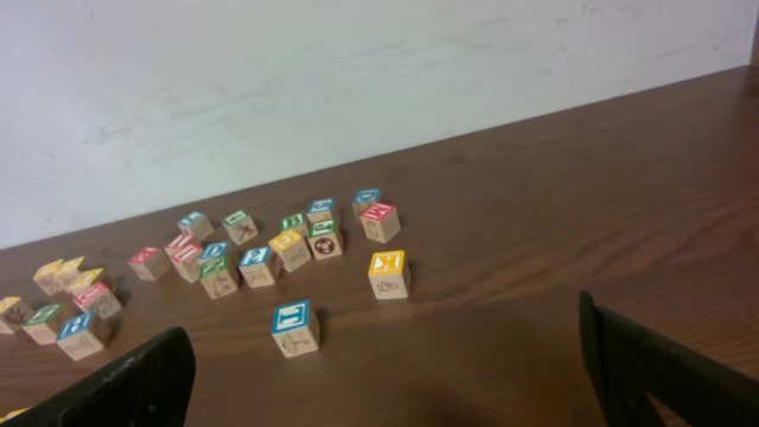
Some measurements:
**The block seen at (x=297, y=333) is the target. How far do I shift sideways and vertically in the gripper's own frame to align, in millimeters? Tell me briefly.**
You'd move 63 mm left and 142 mm down.

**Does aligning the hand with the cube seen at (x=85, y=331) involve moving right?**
No

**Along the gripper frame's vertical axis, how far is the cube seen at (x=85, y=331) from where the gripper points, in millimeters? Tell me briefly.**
Move 187 mm down.

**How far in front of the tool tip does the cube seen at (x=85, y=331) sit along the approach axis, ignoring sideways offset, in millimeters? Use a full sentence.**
The forward offset of the cube seen at (x=85, y=331) from the gripper's fingertips along the tool axis is 213 mm.

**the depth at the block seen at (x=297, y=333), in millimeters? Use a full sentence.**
The distance from the camera to the block seen at (x=297, y=333) is 302 mm.

